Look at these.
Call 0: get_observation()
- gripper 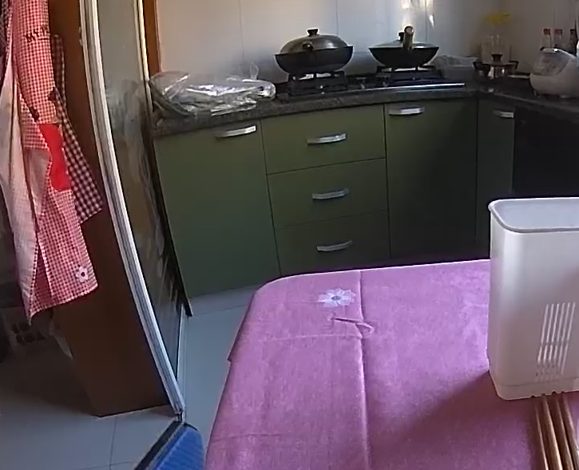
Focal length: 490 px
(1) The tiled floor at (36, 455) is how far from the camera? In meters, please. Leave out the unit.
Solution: 1.36
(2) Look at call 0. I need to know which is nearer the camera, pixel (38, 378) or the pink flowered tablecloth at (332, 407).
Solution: pink flowered tablecloth at (332, 407)
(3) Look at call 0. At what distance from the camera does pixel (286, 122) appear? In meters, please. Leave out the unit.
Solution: 1.81
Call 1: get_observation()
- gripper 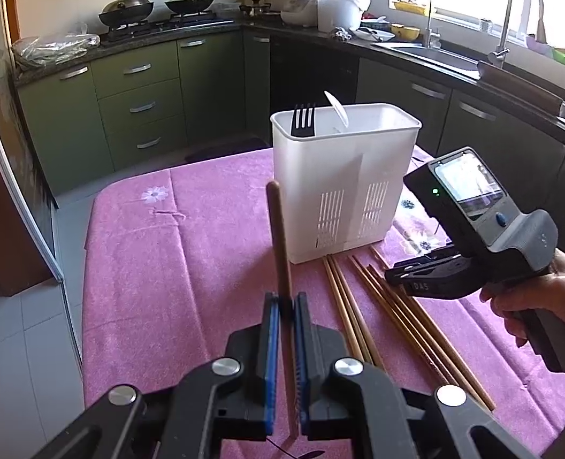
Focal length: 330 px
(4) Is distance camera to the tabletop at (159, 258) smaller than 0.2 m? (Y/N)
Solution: N
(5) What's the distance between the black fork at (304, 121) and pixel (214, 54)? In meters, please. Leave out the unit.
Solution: 1.64
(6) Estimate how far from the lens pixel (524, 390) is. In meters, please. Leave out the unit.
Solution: 0.24
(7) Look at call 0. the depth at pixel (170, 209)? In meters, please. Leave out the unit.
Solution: 1.88
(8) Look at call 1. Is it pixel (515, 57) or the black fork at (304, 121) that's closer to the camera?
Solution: black fork at (304, 121)
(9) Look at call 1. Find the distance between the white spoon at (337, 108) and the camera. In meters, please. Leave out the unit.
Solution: 0.30
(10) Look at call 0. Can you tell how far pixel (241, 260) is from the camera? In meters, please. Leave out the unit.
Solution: 2.00
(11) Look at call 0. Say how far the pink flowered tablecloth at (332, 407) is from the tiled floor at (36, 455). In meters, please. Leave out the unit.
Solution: 1.43
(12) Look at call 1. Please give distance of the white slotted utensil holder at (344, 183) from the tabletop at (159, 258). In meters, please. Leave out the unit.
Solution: 0.23
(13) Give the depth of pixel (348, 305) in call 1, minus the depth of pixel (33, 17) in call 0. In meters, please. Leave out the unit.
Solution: -0.70
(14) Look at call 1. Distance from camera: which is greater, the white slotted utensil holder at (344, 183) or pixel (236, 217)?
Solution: pixel (236, 217)
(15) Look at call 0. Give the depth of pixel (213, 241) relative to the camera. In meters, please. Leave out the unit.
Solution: 1.95
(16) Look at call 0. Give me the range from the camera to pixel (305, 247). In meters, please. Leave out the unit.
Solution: 2.01
